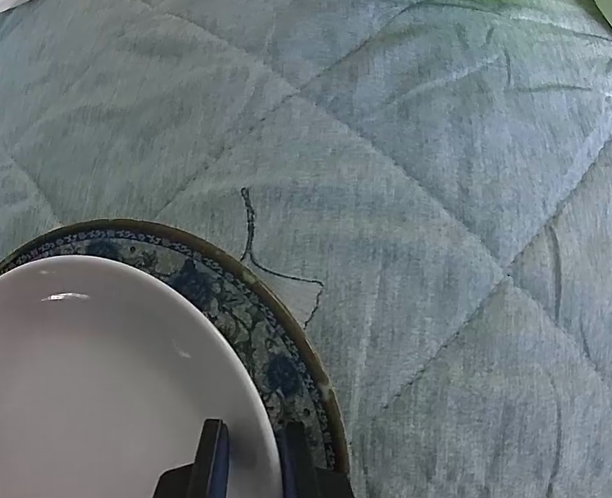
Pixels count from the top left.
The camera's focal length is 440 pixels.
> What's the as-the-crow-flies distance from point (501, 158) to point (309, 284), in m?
Close to 0.088 metres.
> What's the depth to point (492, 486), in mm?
It's about 120 millimetres away.
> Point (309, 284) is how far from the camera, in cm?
It's roughly 14.7 centimetres from the lens.
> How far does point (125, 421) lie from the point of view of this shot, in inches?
5.0 inches from the camera.
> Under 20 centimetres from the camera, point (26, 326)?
yes
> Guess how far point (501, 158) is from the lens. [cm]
Somewhere near 15.5 centimetres.
